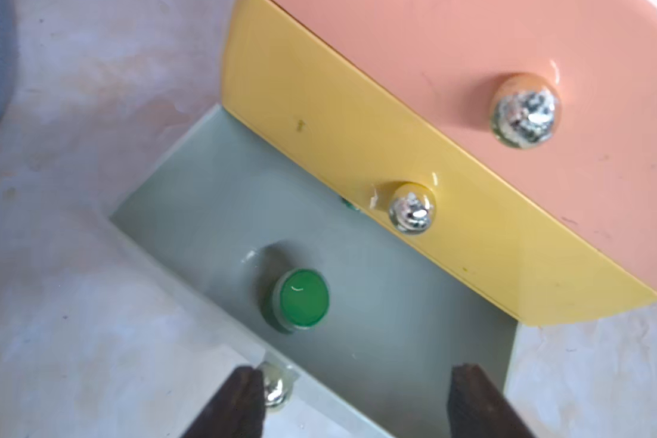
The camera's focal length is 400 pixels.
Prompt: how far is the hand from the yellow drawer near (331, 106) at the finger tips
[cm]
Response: The gap is 10.4 centimeters.

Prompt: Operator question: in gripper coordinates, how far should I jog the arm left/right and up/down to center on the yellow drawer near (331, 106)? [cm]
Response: Move 0.8 centimeters to the left and 3.1 centimeters up.

